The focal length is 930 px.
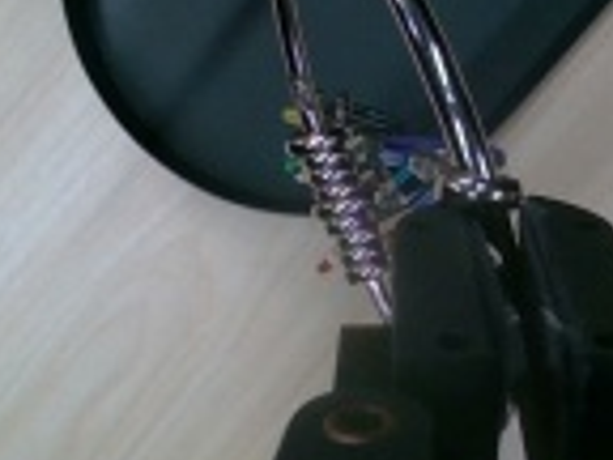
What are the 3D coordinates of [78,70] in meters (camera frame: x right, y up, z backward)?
(-0.075, 0.053, -0.318)

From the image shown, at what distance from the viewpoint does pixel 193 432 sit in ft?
1.100

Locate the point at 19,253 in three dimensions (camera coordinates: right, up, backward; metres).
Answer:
(-0.096, -0.008, -0.327)

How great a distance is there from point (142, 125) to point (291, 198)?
5.5cm

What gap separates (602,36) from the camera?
1.020 feet

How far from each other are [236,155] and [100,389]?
95 millimetres

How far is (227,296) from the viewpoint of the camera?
328mm

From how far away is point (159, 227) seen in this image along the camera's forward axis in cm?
32.5

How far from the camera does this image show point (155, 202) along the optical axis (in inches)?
12.74

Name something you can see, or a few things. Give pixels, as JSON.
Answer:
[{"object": "shiny silver key ring", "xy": [380, 27]}]

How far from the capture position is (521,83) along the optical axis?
0.308m

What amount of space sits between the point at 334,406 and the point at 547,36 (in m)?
0.262

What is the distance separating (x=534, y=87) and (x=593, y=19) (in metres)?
0.031

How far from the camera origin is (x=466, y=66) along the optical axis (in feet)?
1.029

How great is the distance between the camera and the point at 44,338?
0.331m
